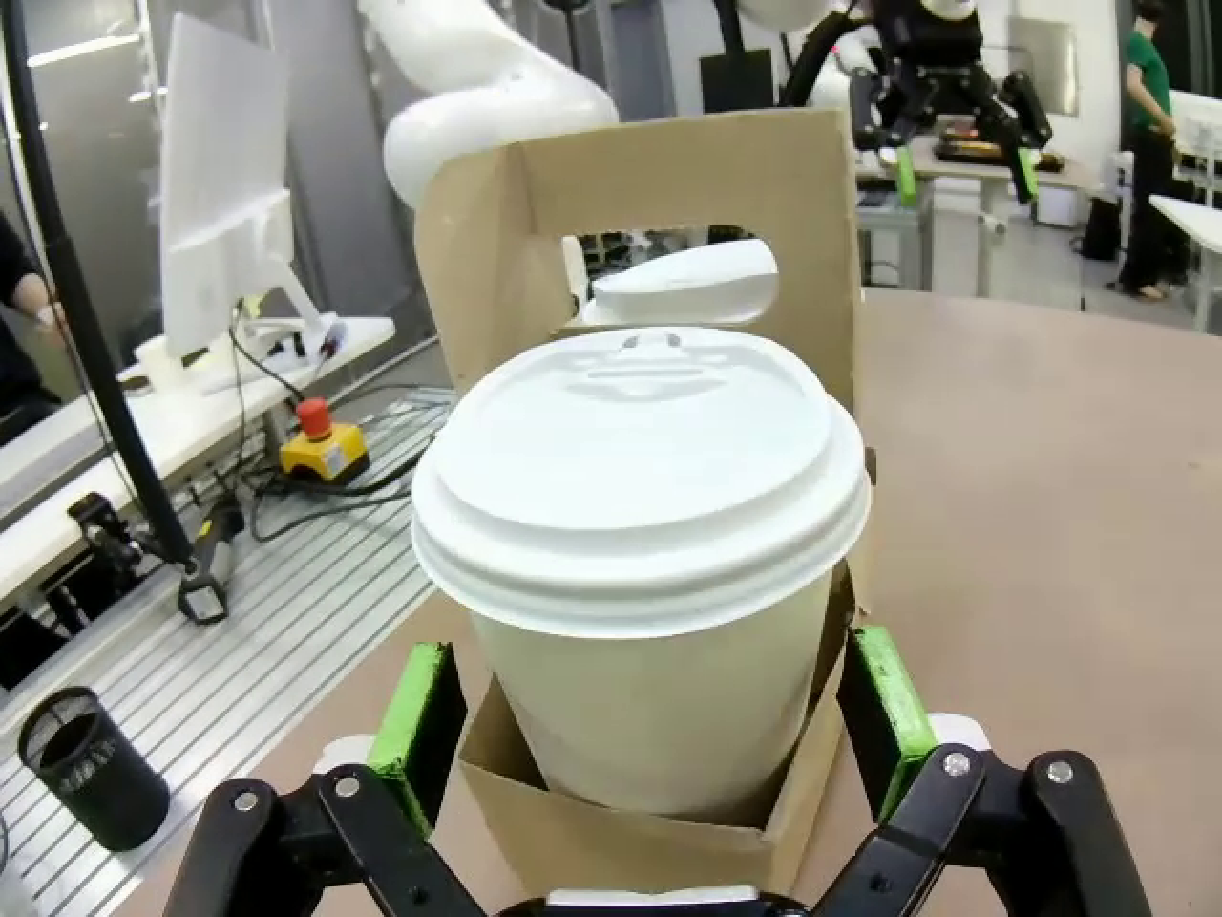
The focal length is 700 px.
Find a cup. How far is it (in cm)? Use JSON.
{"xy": [642, 501], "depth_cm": 10.2}
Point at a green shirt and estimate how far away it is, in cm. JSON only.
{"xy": [1142, 56], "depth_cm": 241.3}
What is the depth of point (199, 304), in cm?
62.8
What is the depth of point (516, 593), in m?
0.105
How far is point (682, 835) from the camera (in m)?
0.141
